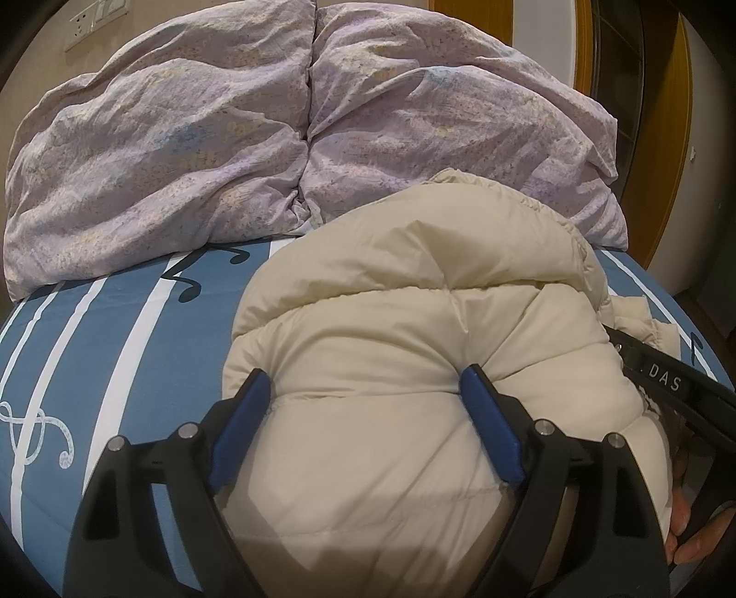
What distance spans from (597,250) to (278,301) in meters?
0.508

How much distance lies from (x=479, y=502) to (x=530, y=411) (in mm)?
41

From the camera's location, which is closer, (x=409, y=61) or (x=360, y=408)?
(x=360, y=408)

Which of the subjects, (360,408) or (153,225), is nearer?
(360,408)

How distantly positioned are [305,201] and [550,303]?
0.286 metres

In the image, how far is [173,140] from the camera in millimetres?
221

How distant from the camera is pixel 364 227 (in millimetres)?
121

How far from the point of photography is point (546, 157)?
0.276 m

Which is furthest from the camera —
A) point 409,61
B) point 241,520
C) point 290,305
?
point 409,61

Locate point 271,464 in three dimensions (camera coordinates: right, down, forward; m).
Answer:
(-0.030, 0.052, 0.075)

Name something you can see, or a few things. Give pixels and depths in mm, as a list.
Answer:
- crumpled lilac duvet [299, 124]: 302 mm

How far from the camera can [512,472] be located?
2.40 inches

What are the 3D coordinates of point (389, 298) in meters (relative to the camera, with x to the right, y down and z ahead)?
(0.009, -0.001, 0.111)

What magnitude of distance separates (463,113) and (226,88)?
0.874 feet

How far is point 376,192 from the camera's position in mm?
298

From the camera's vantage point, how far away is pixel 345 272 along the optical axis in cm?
11.5

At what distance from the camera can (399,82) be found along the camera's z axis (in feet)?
0.779

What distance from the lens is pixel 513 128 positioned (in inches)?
10.01
